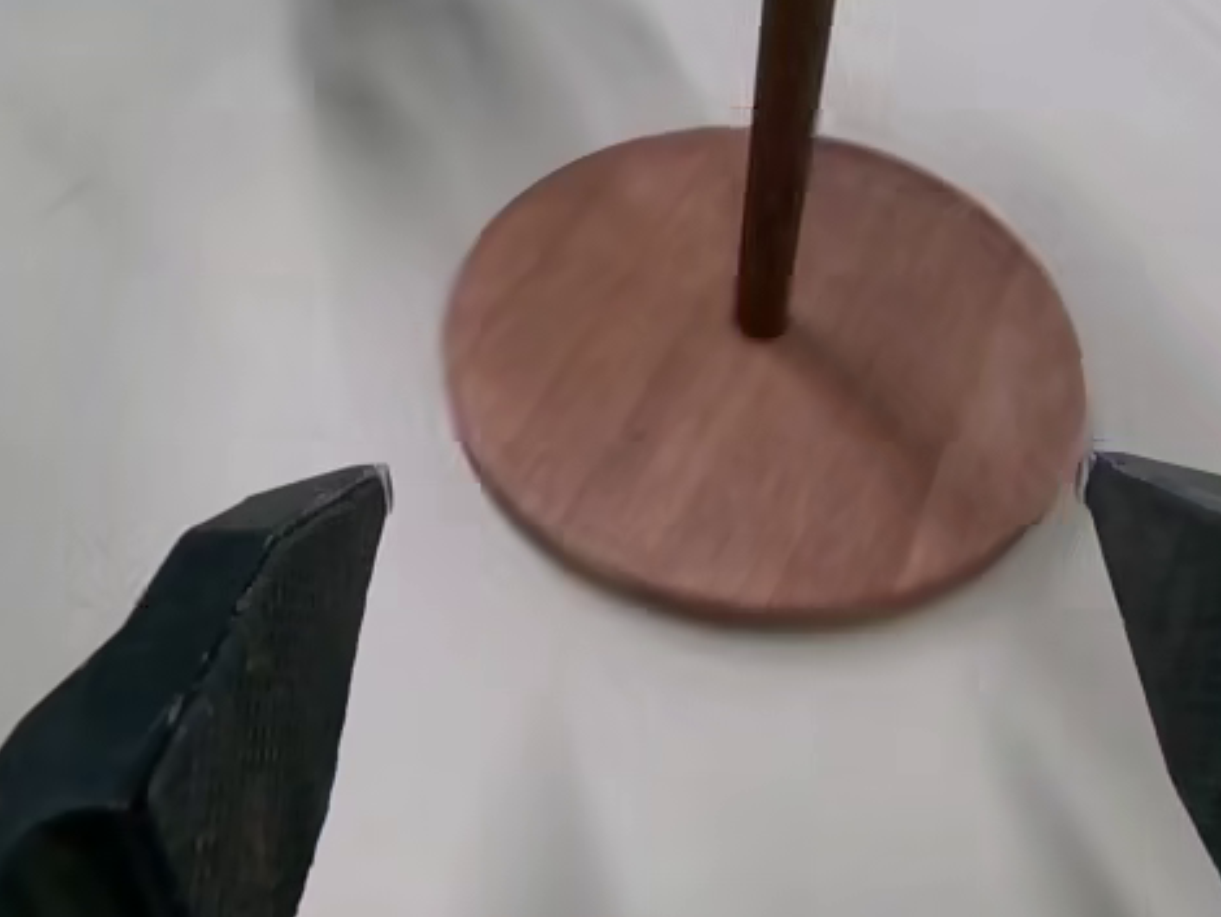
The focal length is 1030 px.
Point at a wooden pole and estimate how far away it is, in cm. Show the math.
Location: (788, 76)
Endpoints: (760, 52), (825, 59)
Apparent size = sqrt((825 - 760)^2 + (59 - 52)^2) = 65 px
Actual size: about 1.1 cm
Distance from the camera = focal length * actual size / apparent size = 1030 * 1.1 / 65 = 17.4 cm
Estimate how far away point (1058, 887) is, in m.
0.17
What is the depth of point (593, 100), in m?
0.30
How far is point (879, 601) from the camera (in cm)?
19.4
